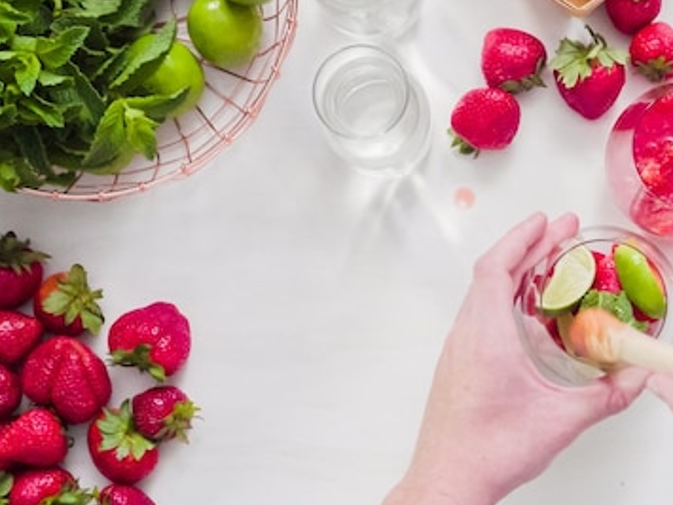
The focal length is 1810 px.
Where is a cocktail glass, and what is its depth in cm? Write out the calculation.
Pixel: (556, 321)
Endpoints: (524, 346), (664, 255)
Size in pixels = sqrt((664 - 524)^2 + (346 - 255)^2) = 167 px
True size: about 8.3 cm
Distance = focal length * true size / size in pixels = 1810 * 8.3 / 167 = 90.0 cm
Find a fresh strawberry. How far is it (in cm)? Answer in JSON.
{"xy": [19, 441], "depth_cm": 96.6}
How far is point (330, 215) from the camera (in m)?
1.002
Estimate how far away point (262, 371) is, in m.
0.998
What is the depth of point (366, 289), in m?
0.999
